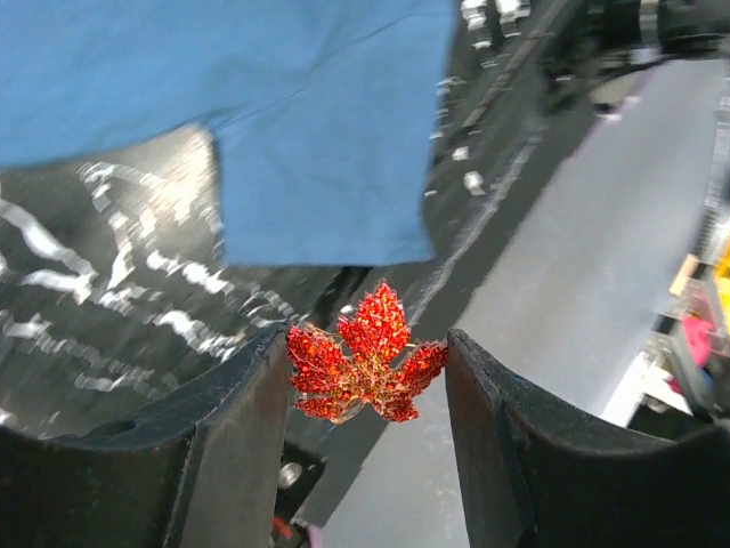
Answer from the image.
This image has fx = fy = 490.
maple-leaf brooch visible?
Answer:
yes
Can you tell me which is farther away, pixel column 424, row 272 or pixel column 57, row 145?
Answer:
pixel column 424, row 272
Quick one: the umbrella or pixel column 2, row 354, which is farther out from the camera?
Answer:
not in the image
